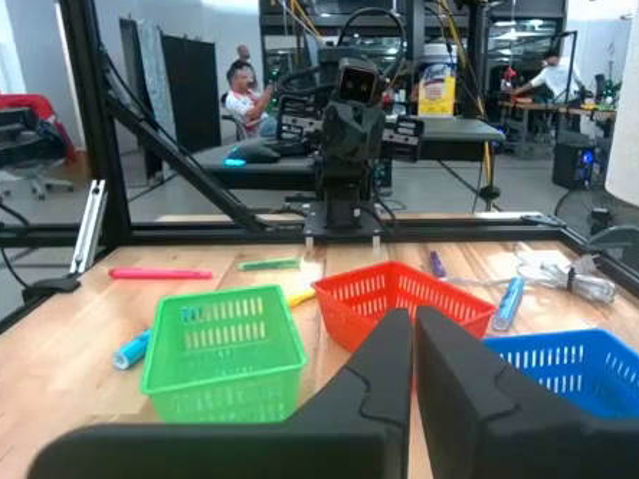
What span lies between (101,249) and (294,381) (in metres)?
0.533

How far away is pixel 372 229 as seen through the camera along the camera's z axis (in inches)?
29.81

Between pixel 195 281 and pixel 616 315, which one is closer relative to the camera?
pixel 616 315

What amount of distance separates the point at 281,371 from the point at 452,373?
270 mm

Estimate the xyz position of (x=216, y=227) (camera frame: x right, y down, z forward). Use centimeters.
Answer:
(-17.1, -1.9, 81.2)

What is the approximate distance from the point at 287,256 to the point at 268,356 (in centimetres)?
27.2

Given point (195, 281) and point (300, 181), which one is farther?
point (300, 181)

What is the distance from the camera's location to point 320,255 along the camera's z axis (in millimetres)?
713

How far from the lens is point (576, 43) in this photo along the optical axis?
4.547 meters

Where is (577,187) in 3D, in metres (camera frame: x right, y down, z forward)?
(2.862, -0.577, 4.887)

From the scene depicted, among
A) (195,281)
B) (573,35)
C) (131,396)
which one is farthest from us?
(573,35)

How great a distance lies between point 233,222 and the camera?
32.29 inches

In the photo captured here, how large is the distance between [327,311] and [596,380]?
0.246 meters

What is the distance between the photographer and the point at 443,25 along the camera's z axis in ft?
4.315

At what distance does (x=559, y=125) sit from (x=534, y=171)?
1.913 ft

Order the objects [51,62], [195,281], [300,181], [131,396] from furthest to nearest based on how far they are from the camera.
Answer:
[51,62], [300,181], [195,281], [131,396]

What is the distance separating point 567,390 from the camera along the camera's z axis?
363 mm

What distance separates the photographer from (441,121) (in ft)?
4.154

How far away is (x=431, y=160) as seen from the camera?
1.035m

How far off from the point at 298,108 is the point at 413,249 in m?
0.282

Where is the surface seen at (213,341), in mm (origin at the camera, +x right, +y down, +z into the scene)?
(-101, 99, 464)

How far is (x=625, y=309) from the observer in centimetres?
50.2

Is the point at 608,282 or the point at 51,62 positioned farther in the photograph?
the point at 51,62
